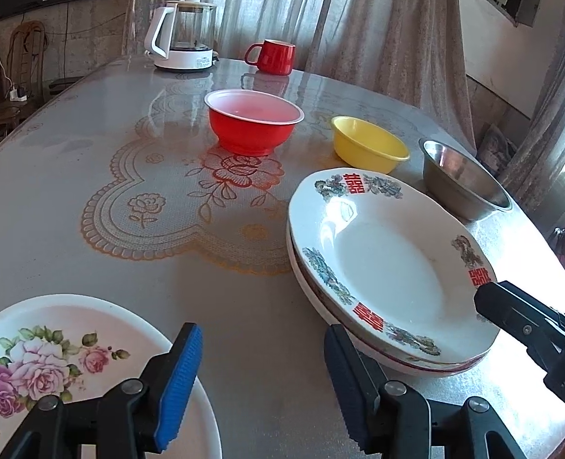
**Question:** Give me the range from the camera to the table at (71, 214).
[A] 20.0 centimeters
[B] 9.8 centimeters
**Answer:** A

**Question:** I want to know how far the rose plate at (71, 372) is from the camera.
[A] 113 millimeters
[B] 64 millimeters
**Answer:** A

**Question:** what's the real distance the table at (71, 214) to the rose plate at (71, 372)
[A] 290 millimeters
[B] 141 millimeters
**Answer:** B

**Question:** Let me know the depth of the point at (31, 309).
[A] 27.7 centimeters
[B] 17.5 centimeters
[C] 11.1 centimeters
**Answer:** C

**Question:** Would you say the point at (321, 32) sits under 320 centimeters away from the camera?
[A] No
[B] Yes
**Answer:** B

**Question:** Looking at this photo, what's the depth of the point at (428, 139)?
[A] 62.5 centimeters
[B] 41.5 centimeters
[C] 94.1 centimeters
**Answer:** B

